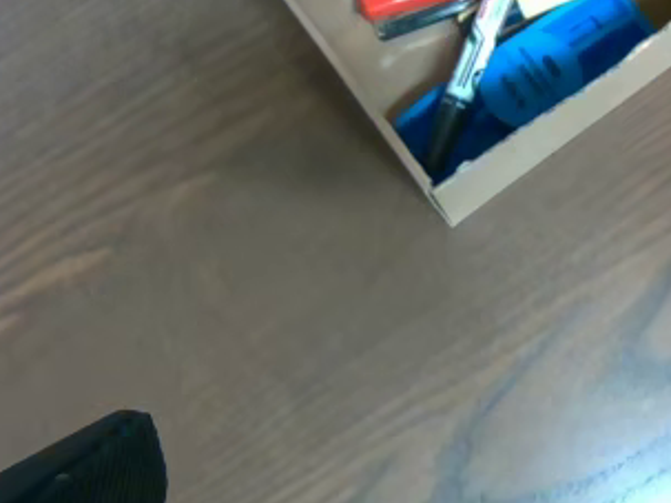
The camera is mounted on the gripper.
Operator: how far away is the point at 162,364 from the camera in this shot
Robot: 16.3 inches
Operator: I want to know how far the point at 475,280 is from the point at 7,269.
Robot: 10.2 inches
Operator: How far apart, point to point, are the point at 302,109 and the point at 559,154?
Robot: 5.7 inches
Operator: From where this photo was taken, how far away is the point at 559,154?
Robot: 14.6 inches
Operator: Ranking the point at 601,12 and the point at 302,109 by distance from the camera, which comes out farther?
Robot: the point at 302,109
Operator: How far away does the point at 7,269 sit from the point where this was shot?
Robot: 17.5 inches
